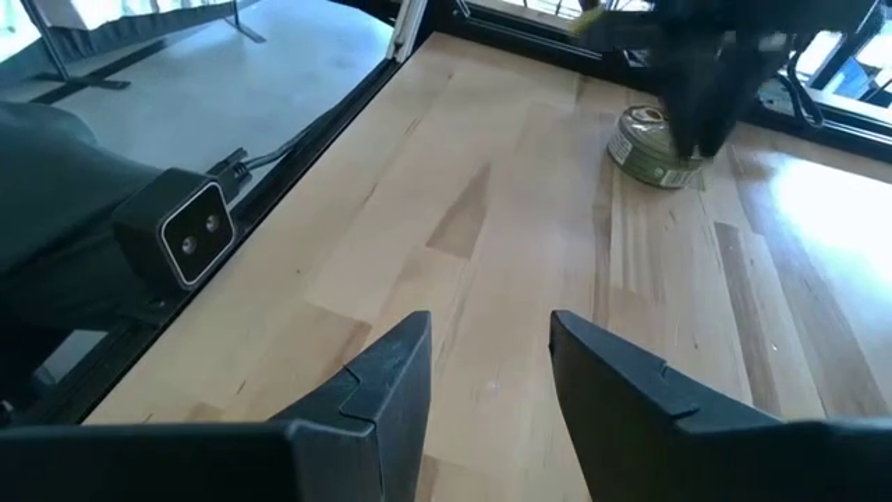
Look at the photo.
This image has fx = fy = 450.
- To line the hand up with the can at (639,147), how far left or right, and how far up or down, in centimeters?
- right 14.5 cm and up 0.5 cm
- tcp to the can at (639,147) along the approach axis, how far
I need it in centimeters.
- 29.6 cm
